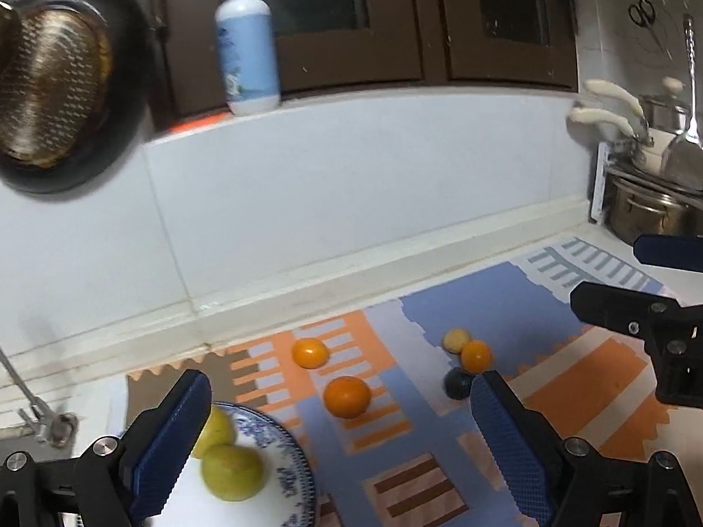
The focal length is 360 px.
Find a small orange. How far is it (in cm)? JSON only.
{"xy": [346, 396], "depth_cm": 28.7}
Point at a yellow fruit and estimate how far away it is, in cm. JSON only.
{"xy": [230, 470], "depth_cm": 21.7}
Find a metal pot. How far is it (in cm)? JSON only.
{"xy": [639, 211], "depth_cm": 44.5}
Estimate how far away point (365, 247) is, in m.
0.45
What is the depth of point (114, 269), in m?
0.34
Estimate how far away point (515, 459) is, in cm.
7.3
